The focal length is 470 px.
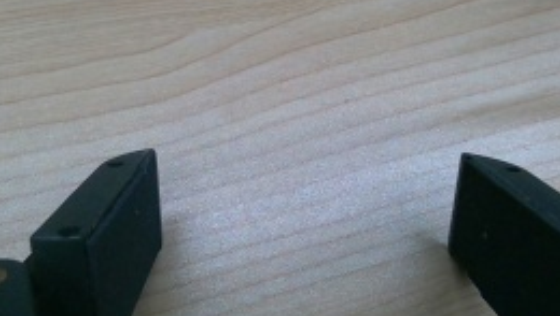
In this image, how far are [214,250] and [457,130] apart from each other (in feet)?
0.241

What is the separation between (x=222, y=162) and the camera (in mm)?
122

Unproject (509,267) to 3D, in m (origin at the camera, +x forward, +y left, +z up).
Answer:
(0.072, -0.035, -0.017)

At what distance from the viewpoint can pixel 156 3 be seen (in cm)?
14.8

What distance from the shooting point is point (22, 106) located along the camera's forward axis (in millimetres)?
127

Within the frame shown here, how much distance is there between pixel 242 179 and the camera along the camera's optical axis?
120 mm

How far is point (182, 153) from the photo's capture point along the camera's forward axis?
12.3 centimetres

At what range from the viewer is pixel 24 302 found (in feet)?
0.183

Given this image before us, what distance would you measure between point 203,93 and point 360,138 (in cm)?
4.6

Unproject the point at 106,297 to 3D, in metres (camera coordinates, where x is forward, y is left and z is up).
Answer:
(0.066, 0.025, -0.020)

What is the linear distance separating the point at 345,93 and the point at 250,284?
0.060m

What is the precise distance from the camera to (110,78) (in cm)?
13.3

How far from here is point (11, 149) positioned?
0.121 meters

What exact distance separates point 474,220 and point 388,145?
0.048 metres

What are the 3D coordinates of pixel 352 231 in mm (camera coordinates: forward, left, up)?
(115, -18, -18)

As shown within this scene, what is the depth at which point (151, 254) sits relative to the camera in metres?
0.090

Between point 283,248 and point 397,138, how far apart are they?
4.4 cm

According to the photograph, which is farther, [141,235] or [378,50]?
[378,50]

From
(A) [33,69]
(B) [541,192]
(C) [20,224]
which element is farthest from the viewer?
(A) [33,69]

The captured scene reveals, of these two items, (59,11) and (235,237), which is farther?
(59,11)

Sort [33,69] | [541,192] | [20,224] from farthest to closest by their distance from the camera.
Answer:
[33,69] > [20,224] > [541,192]

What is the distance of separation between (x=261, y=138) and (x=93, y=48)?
5.9cm

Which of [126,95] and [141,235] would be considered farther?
[126,95]
